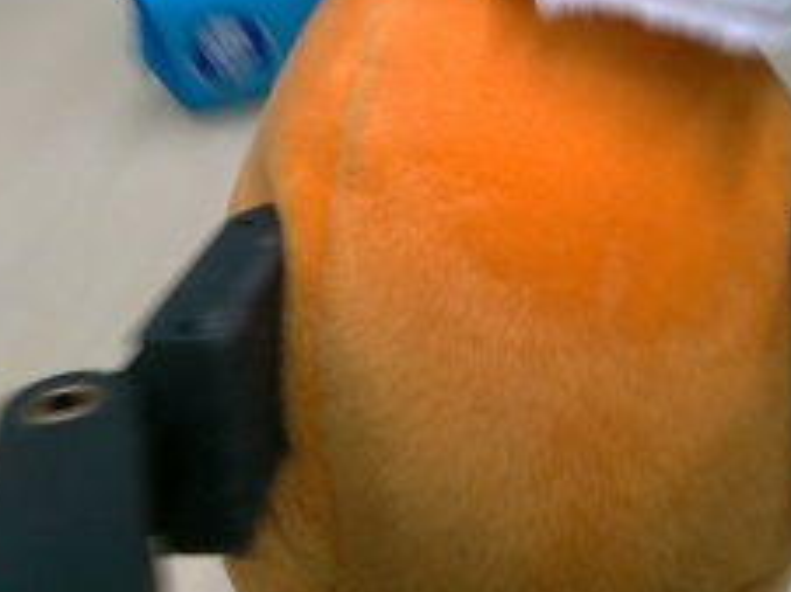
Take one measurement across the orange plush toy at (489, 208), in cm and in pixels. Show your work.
True size ≈ 6.5 cm
Edge pixels: (236, 191), (788, 229)
Size in the image = √((788 − 236)² + (229 − 191)²) = 553 px
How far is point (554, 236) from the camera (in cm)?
7.6
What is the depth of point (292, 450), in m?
0.078
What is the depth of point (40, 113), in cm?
36.6
